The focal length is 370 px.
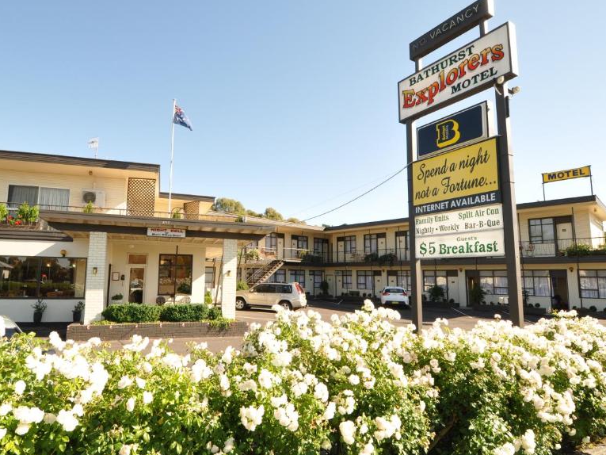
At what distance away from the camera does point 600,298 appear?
25422mm

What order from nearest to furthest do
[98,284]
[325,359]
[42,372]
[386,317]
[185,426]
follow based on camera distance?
[42,372] < [185,426] < [325,359] < [386,317] < [98,284]

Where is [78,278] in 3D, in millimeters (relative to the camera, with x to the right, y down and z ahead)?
(-10394, 2373, 16052)

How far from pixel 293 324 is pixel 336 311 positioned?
71.3 feet

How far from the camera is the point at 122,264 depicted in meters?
17.1

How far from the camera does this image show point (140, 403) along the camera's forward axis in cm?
258

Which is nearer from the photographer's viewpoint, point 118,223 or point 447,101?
point 447,101

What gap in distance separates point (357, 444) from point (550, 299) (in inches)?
1134

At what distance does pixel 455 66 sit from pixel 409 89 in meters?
0.97

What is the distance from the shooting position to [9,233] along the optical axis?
14.9 metres

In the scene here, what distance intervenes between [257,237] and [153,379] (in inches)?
494

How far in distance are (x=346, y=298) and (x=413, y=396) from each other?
3261 centimetres

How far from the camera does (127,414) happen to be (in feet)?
8.17

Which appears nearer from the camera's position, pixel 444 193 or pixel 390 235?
pixel 444 193

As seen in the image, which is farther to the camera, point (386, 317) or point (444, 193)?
point (444, 193)

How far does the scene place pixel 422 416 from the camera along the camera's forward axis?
3.63m

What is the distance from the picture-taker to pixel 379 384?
11.4 feet

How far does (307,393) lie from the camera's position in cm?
321

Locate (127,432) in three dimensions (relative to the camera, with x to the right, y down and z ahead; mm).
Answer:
(-1219, 1417, 2436)

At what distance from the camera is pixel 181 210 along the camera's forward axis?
25.6 meters

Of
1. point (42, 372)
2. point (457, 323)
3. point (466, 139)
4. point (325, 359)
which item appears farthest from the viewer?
point (457, 323)

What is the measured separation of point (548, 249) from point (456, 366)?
90.5ft

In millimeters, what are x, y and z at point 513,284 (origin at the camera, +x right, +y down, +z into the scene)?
(3356, 923, 6406)
